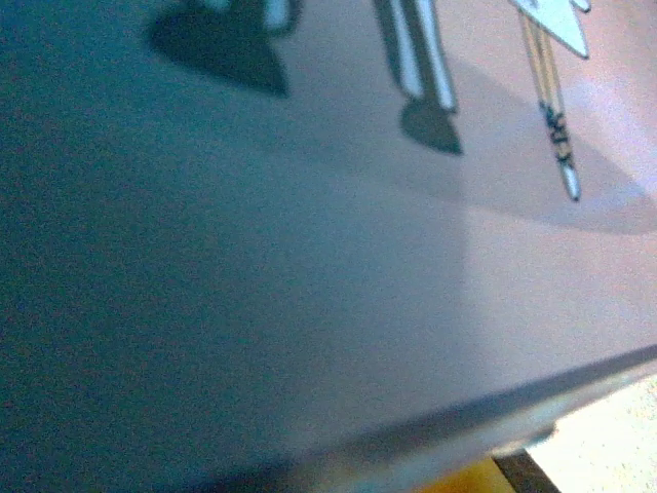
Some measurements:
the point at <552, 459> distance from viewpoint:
19.1 cm
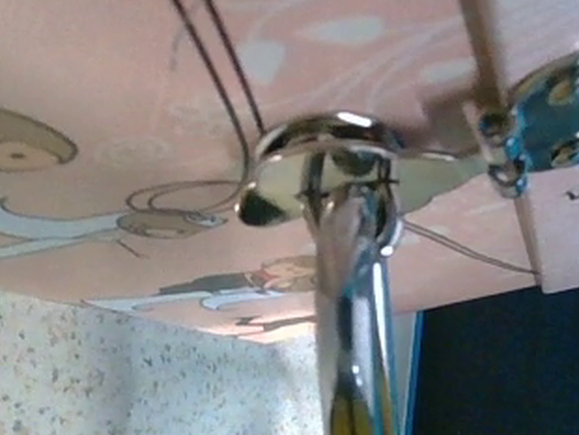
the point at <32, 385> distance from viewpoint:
18.3 cm
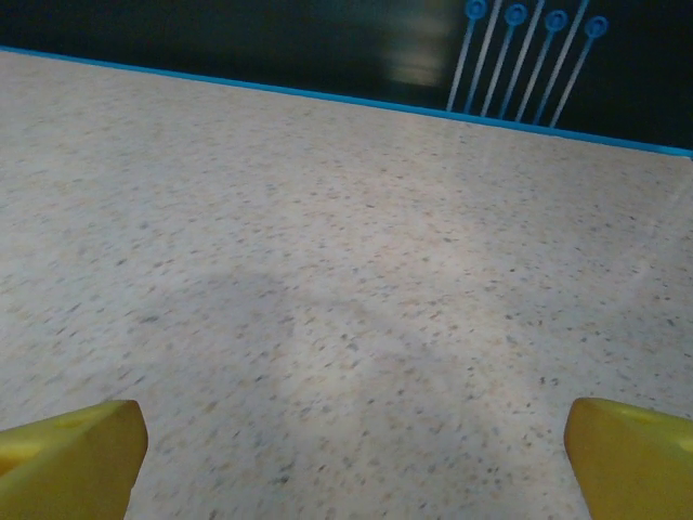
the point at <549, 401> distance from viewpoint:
19.9 cm
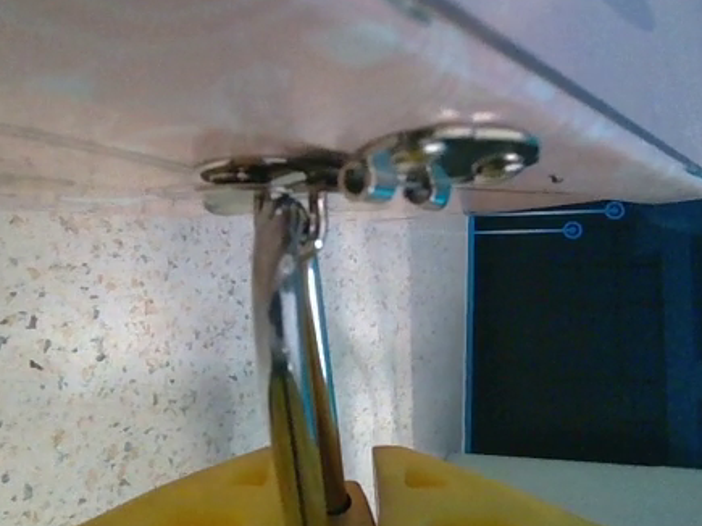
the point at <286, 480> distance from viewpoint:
6.2 cm
